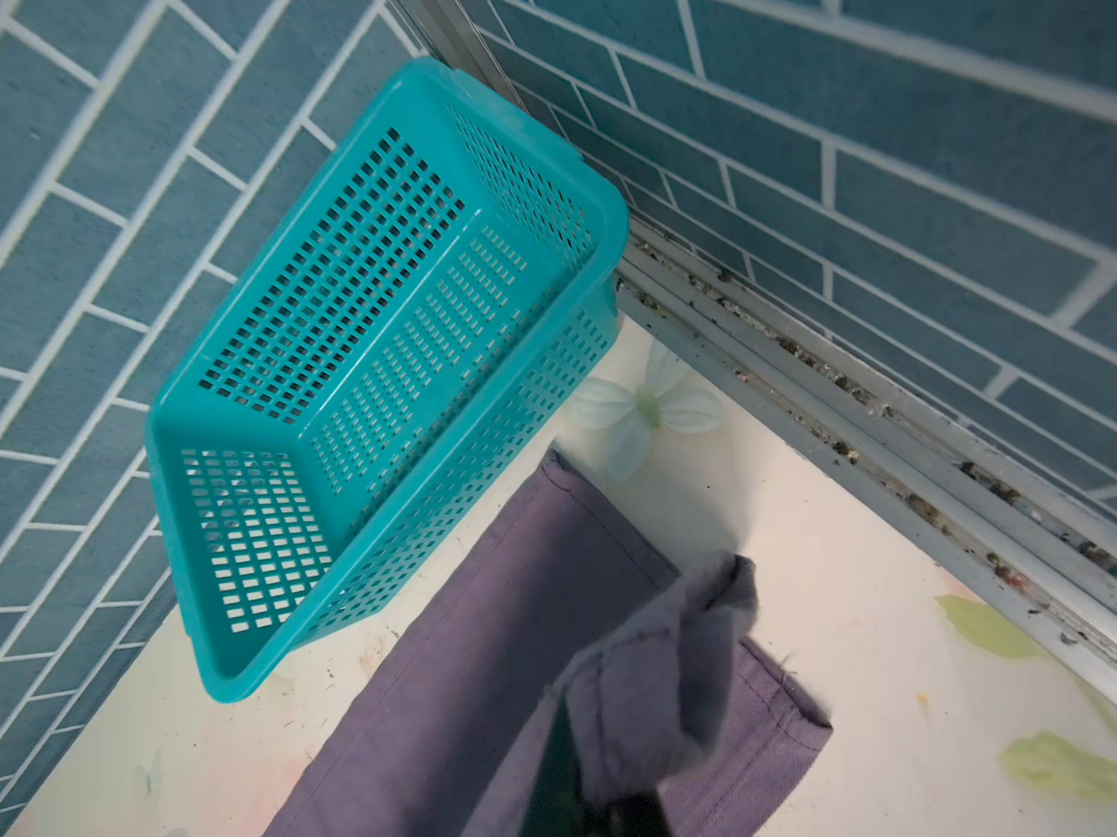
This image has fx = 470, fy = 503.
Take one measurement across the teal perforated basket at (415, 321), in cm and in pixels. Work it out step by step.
Physical size ~ 35.8 cm
Opposite edges: (185, 624), (557, 137)
Size in the image = sqrt((557 - 185)**2 + (624 - 137)**2) = 613 px
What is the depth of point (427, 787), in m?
0.319
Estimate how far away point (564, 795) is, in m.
0.066
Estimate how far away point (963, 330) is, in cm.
20.6
